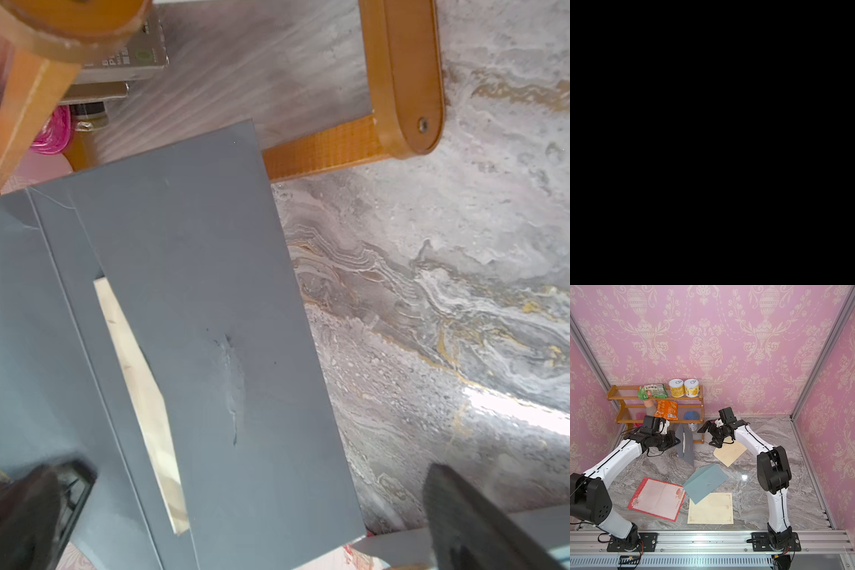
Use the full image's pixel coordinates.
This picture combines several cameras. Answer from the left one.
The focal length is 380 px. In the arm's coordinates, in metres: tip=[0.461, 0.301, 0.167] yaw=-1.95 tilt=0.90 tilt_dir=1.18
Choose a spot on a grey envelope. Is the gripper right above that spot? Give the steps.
Grey envelope: at (224, 291)
Where the gripper would land: (492, 296)
Offset right in the picture ≈ -0.073 m
Offset up in the picture ≈ 0.005 m
Picture right, in the arm's axes = (cos(yaw), sin(yaw)) = (cos(-1.95), sin(-1.95)) = (-0.370, -0.929)
Picture up, in the arm's axes = (-sin(yaw), cos(yaw)) = (0.929, -0.370)
Move = offset right × picture right + offset up × picture up = -0.073 × (-0.370, -0.929) + 0.005 × (0.929, -0.370) = (0.032, 0.066) m
Target = tip + move = (0.461, 0.301) + (0.032, 0.066) = (0.493, 0.367) m
Length of the move = √(0.032² + 0.066²) = 0.073 m
Lined up (within 0.02 m)? 0.073 ≥ 0.02, so no
